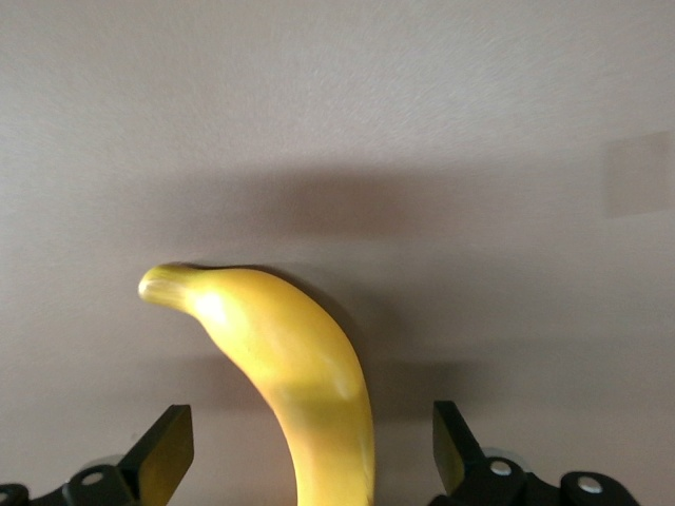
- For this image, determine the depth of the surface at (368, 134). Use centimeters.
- ~15.6 centimeters
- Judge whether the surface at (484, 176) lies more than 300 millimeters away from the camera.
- nope
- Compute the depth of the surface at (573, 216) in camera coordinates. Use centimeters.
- ~15.7 centimeters
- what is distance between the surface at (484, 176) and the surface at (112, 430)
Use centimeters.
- ~20.8 centimeters
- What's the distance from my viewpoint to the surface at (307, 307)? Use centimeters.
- ~15.7 centimeters
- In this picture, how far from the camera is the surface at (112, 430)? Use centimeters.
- ~19.9 centimeters
